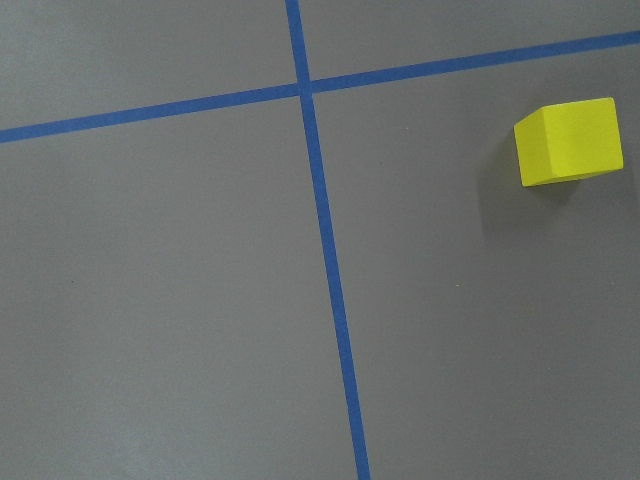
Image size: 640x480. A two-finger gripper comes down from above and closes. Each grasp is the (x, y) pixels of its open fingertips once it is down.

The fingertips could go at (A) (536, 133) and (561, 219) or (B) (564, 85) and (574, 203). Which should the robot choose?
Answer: B

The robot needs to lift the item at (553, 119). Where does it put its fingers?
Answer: [[514, 110], [607, 179]]

